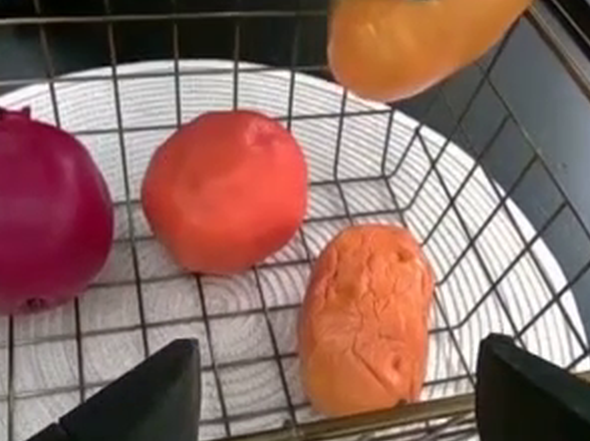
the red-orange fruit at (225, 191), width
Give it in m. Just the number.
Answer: 0.073
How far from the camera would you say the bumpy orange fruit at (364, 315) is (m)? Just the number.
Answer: 0.251
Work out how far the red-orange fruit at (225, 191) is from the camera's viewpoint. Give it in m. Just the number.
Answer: 0.267
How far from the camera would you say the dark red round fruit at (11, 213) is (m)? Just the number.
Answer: 0.246
